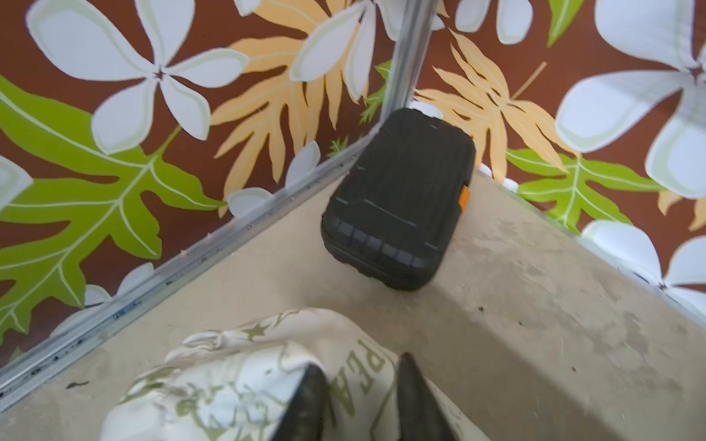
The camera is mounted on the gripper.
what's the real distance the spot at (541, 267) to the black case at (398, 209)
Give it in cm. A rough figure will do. ~22 cm
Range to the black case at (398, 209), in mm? It's about 336 mm away.
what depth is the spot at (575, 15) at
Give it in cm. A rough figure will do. Somewhere near 33 cm.
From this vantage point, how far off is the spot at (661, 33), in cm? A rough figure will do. Its depth is about 29 cm.
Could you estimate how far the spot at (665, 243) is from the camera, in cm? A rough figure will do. Depth: 39 cm.
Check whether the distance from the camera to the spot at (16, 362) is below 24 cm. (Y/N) N
